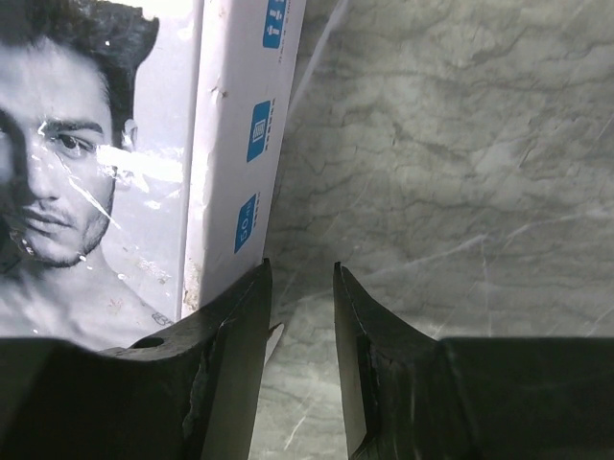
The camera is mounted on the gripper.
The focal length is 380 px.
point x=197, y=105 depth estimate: 9.2 cm
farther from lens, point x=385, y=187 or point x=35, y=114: Point x=385, y=187
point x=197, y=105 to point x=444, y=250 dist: 10.1 cm
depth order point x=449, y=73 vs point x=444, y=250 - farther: Point x=444, y=250
